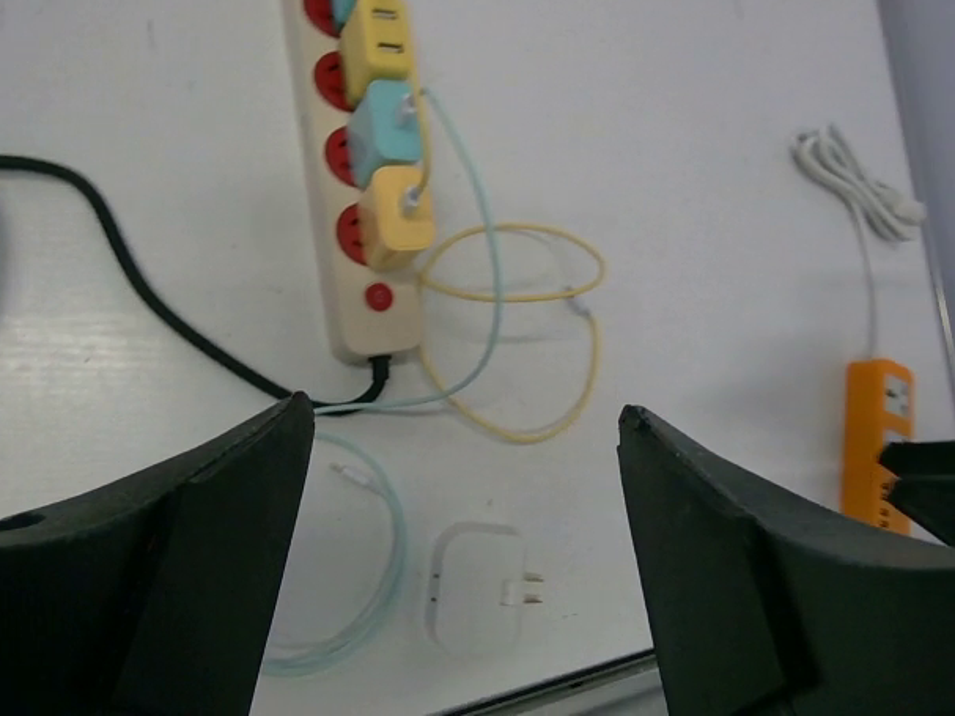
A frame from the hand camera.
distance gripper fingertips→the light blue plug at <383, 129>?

19.8 centimeters.

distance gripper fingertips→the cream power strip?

19.3 centimeters.

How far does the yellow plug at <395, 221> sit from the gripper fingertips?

17.1 centimeters.

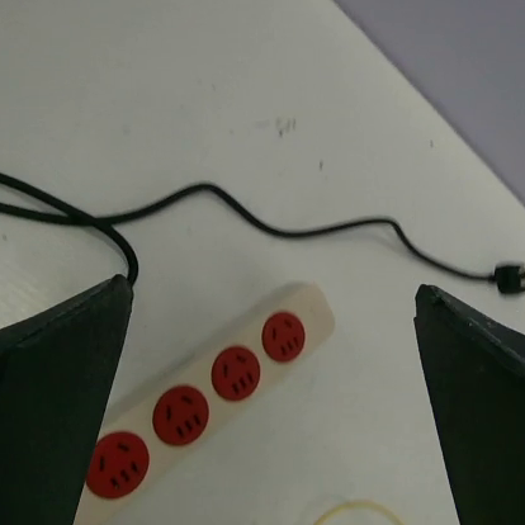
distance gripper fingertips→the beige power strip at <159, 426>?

19.5 centimeters.

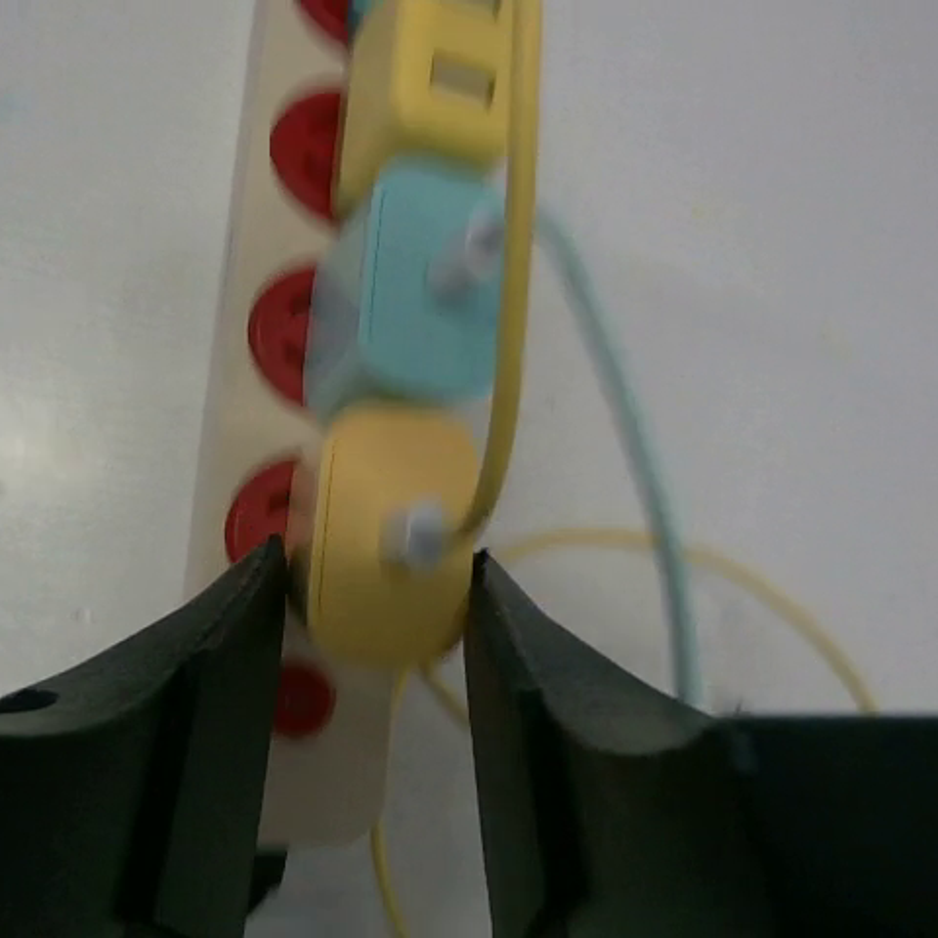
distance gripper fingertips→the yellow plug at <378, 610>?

2.6 centimeters.

